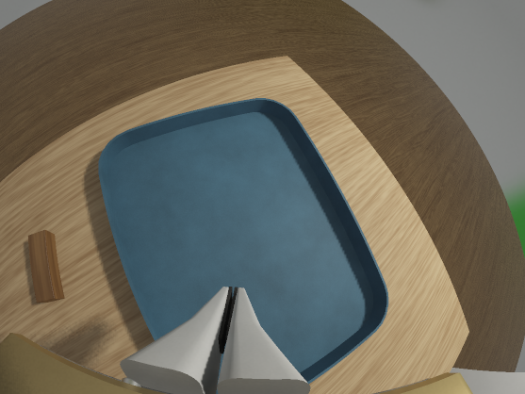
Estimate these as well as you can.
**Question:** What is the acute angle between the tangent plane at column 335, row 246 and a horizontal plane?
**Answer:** 0°

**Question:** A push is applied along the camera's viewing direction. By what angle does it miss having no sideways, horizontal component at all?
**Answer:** 28°

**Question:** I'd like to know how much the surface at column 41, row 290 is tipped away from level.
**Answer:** 0°

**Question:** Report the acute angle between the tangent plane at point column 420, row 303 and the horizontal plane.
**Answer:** 0°

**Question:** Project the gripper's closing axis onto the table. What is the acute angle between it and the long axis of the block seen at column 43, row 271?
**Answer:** 68°

